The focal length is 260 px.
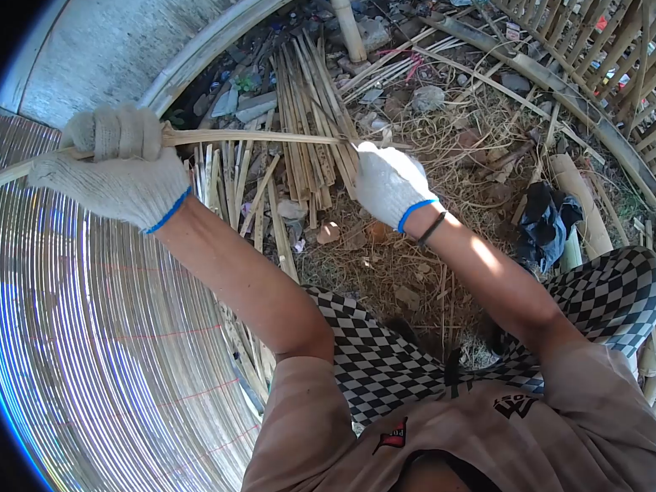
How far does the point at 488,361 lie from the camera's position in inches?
22.01

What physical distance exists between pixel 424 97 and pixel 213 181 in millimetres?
761

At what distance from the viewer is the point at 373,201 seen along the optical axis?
318mm

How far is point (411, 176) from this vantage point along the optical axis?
304 mm

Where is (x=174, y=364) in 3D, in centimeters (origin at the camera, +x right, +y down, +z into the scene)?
(-43.1, 31.5, 56.2)

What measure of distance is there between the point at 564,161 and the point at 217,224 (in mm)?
789

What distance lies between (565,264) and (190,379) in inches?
41.55

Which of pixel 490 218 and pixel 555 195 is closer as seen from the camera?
pixel 555 195

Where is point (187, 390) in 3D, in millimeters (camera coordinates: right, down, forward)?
(-401, 387, 553)

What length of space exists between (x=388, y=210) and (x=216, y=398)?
0.71 m

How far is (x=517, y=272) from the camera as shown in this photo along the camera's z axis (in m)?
0.25

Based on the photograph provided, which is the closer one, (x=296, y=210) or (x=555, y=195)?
(x=555, y=195)

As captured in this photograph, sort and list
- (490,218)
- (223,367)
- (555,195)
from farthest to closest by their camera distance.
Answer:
(223,367) > (490,218) > (555,195)

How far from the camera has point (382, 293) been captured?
2.294 ft

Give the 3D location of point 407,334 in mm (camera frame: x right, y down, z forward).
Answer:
(212, 245, 660)

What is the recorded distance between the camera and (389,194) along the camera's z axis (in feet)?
0.98

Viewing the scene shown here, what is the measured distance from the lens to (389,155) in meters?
0.32

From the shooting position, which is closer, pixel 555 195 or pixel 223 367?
pixel 555 195

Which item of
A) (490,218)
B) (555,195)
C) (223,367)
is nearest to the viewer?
(555,195)

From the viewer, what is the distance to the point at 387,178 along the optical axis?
305 millimetres

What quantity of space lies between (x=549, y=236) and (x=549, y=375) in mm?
407

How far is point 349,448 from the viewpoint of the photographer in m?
0.23

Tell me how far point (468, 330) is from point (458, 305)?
0.245 feet
